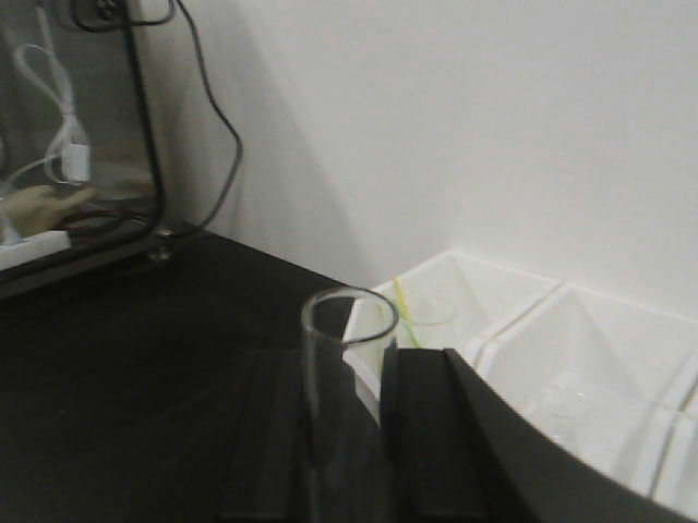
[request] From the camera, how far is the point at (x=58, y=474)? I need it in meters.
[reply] 0.534 meters from the camera.
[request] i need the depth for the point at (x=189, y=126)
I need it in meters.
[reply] Maybe 1.083 meters.
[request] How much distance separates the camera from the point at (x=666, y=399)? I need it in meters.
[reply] Looks like 0.462 meters.
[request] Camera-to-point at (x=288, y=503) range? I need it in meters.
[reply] 0.074 meters.
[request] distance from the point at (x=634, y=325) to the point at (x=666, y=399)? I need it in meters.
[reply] Close to 0.161 meters.
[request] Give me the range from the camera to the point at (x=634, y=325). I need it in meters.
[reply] Close to 0.609 meters.
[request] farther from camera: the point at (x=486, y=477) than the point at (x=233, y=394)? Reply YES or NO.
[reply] NO
